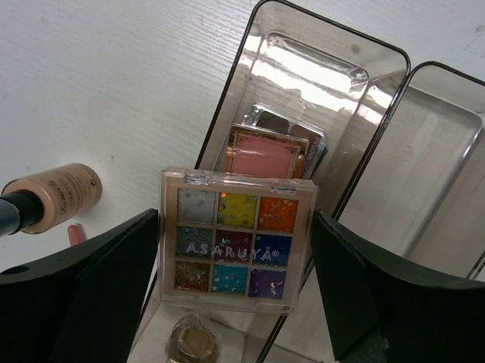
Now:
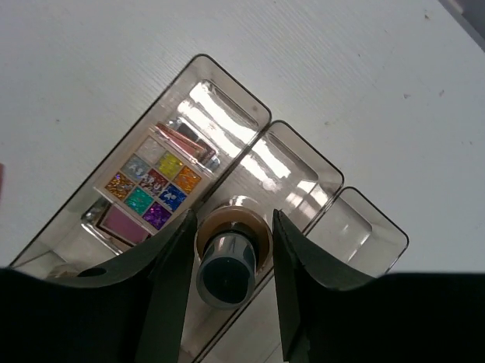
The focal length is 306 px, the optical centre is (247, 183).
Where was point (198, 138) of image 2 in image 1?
[291, 125]
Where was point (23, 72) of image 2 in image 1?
[54, 114]
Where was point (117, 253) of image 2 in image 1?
hidden
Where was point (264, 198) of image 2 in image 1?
[402, 174]
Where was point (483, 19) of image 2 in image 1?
out of view
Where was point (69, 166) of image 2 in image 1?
[145, 207]
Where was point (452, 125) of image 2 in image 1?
out of view
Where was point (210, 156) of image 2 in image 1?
[316, 146]
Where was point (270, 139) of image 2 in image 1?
[391, 87]
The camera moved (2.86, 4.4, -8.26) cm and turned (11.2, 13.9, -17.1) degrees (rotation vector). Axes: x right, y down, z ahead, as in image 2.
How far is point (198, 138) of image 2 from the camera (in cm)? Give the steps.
Same point in image 1: (291, 125)
Lens distortion: small
Corrected for the turn = (291, 125) rotated by (-11.2, -13.9, 17.1) degrees = (223, 189)
Shift in y = 189 - 138 = 51 px
Pixels from centre = 189 - 183 = 6 px
Depth = (focal length × move down - pixels from centre × move ahead) / shift = (306 × 4.4 - 6 × (-8.26)) / 51 = (1346.4 - (-49.56)) / 51 = 1395.96 / 51 = 27.4 cm
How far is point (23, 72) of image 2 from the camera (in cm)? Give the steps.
Same point in image 1: (54, 114)
Lens distortion: small
Corrected for the turn = (54, 114) rotated by (-11.2, -13.9, 17.1) degrees = (-30, 94)
Shift in x = -30 - 23 = -53 px
Pixels from centre = -30 - 247 = -277 px
Depth = (focal length × move right - pixels from centre × move ahead) / shift = (306 × 2.86 - (-277) × (-8.26)) / (-53) = (875.16 - 2288.02) / (-53) = -1412.86 / (-53) = 26.7 cm
